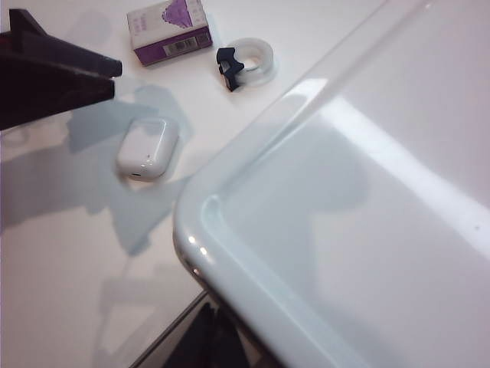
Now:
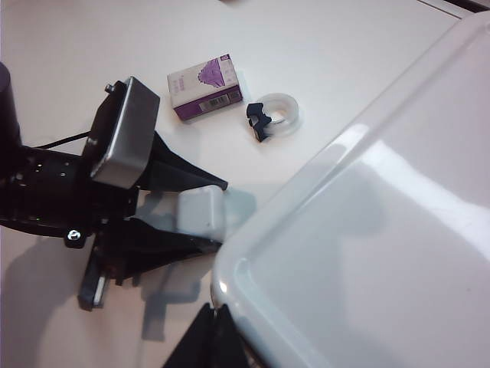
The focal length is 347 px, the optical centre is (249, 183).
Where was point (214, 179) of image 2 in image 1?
moved
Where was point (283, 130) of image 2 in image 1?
[257, 79]
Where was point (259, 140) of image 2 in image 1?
[231, 89]
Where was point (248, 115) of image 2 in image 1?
[218, 61]
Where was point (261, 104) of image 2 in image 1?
[233, 49]
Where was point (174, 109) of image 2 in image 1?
[135, 51]
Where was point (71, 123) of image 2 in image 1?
hidden
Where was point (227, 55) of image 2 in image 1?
out of view
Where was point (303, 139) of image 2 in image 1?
[278, 90]
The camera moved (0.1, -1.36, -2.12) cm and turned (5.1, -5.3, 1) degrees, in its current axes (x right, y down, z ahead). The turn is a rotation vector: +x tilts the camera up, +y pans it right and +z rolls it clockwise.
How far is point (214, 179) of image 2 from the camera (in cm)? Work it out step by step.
Match in image 1: it moved, so can't triangulate
Estimated depth ≈ 31.1 cm
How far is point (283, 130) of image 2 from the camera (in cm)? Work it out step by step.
Match in image 1: (257, 79)
Lens distortion: small
Corrected for the turn = (257, 79) rotated by (-5.1, 5.3, -1) degrees = (287, 111)
Parallax in y = 111 - 130 = -19 px
Pixels from centre = 111 - 183 = -72 px
Depth = (focal length × move down - pixels from centre × move ahead) / parallax = (347 × (-1.36) - (-72) × (-2.12)) / (-19) = (-471.92 - 152.64) / (-19) = -624.56 / (-19) = 32.9 cm
